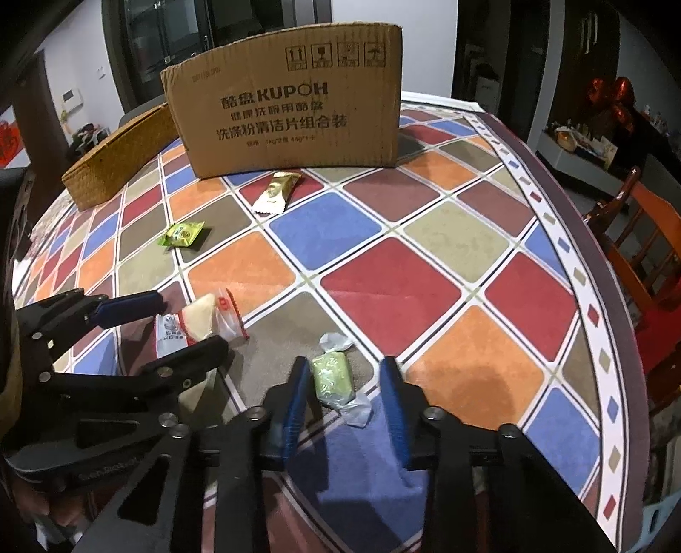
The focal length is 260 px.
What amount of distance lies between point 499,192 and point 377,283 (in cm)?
17.7

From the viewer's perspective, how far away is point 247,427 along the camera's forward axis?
7.0cm

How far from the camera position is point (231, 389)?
0.126 m

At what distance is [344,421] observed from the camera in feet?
0.382

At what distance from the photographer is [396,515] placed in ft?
0.285

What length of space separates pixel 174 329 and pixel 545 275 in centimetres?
26.3

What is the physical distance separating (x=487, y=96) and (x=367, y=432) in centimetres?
365.7

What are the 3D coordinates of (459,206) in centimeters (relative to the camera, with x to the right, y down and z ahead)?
(10.1, -7.6, 20.6)

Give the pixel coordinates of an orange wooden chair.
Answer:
(639, 238)

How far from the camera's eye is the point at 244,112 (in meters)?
0.192

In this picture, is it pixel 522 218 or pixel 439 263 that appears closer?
pixel 439 263

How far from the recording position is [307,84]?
170mm

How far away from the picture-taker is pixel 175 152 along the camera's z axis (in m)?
0.355

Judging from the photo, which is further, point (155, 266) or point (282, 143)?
point (282, 143)

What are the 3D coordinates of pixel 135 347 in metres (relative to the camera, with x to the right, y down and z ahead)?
(-0.149, 0.039, 0.141)

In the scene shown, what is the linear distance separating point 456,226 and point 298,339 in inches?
5.75

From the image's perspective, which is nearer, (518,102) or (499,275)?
(499,275)

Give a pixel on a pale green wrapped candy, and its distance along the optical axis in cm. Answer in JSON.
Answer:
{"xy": [334, 377], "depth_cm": 12.0}

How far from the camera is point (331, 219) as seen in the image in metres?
0.199
